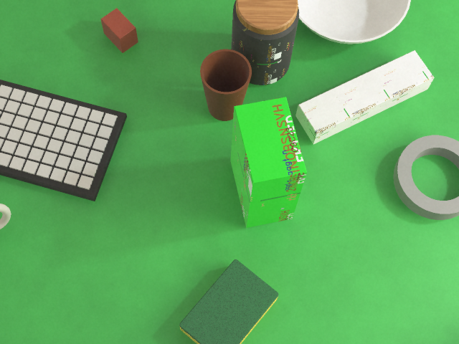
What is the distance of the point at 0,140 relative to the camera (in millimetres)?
995

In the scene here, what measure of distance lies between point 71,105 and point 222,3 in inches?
10.81

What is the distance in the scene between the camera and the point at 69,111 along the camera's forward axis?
101.4 centimetres

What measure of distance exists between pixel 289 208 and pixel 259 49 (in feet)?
0.684

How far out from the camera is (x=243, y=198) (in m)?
0.941

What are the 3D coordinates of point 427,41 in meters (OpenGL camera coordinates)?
(0.289, 0.191, -1.090)

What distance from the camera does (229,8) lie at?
1.103 m

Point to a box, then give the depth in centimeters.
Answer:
(266, 161), 83.4 centimeters

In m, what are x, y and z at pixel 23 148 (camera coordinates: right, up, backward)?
(-0.274, 0.031, -0.991)

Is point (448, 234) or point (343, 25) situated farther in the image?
point (343, 25)

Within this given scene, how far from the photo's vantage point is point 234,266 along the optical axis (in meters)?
0.927

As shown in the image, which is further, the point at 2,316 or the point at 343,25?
the point at 343,25

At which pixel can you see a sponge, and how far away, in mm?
[229,307], 908 mm

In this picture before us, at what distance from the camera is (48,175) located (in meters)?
0.978

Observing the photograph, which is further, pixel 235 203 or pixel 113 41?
pixel 113 41

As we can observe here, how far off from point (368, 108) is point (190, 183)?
0.260 m

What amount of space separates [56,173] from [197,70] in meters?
0.248

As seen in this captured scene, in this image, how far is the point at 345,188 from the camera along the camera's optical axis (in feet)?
3.277

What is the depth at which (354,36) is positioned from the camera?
108.0cm
